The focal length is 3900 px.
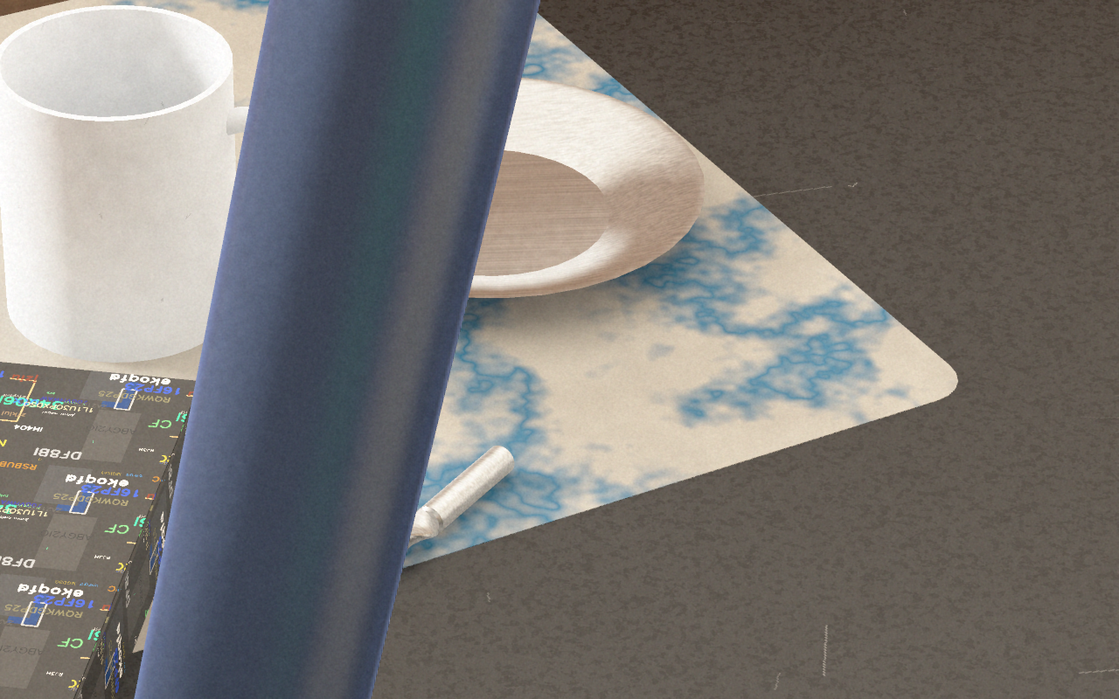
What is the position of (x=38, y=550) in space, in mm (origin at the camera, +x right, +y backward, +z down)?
(-178, -1332, 68)

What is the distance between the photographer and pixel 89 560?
132.7cm

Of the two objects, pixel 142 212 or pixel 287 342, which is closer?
pixel 287 342

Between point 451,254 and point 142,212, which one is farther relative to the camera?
point 142,212

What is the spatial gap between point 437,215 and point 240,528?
0.275 feet

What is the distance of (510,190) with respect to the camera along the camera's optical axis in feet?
5.25

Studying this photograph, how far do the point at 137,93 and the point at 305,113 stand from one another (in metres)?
0.84

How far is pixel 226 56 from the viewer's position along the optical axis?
148.1 cm

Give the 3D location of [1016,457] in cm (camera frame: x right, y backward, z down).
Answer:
(17.0, -145.4, 4.0)

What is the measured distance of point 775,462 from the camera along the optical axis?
4.751 feet

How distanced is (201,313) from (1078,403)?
1.106 feet

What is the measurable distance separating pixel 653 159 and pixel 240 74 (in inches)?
7.81

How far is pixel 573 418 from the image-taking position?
4.820ft

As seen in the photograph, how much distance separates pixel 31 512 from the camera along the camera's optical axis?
1.35 m

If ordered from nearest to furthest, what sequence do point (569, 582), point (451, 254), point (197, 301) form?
point (451, 254), point (569, 582), point (197, 301)

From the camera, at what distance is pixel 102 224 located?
1.46 m

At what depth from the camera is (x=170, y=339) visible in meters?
1.50
